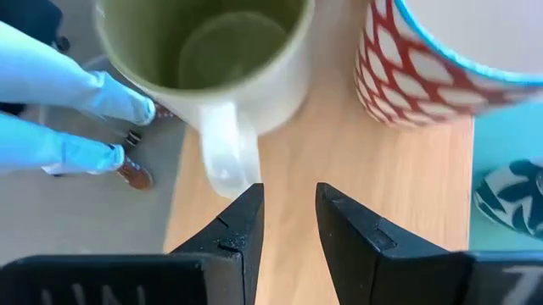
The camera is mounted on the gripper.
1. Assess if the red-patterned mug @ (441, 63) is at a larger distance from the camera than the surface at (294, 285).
No.
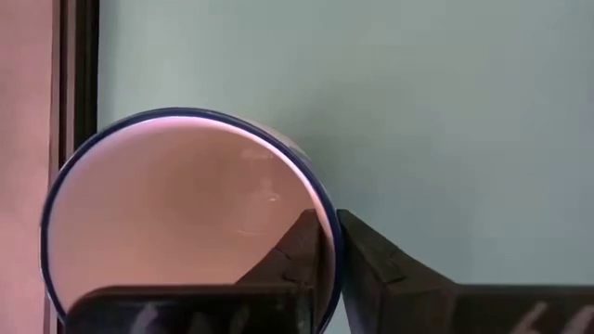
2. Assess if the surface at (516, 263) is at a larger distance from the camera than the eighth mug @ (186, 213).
Yes.
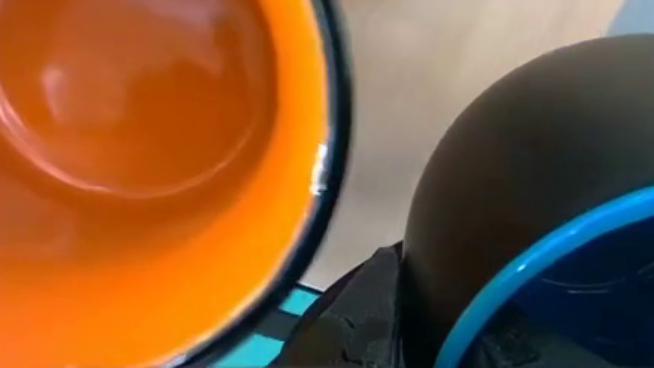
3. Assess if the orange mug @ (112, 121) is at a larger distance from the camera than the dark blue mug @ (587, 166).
Yes.
